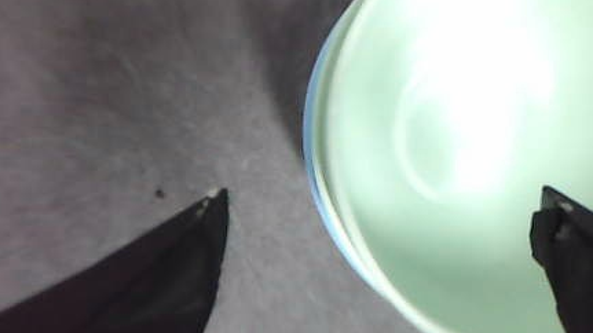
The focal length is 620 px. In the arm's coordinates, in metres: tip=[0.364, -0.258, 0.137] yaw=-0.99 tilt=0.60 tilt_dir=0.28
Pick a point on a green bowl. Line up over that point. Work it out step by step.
Green bowl: at (520, 54)
Spot straight below the gripper: (340, 212)
Offset right in the picture ~ 0.083 m
Offset up in the picture ~ 0.066 m
Picture right, in the arm's axes = (cos(yaw), sin(yaw)) = (cos(-0.99), sin(-0.99)) = (0.549, -0.836)
Picture up, in the arm's axes = (-sin(yaw), cos(yaw)) = (0.836, 0.549)
Move = offset right * picture right + offset up * picture up = 0.083 * (0.549, -0.836) + 0.066 * (0.836, 0.549) = (0.101, -0.033) m
Target = tip + move = (0.364, -0.258) + (0.101, -0.033) = (0.465, -0.291) m
Distance to move = sqrt(0.101**2 + (-0.033)**2) = 0.106 m
Lined up to begin with (within 0.02 m)? 0.106 >= 0.02, so no
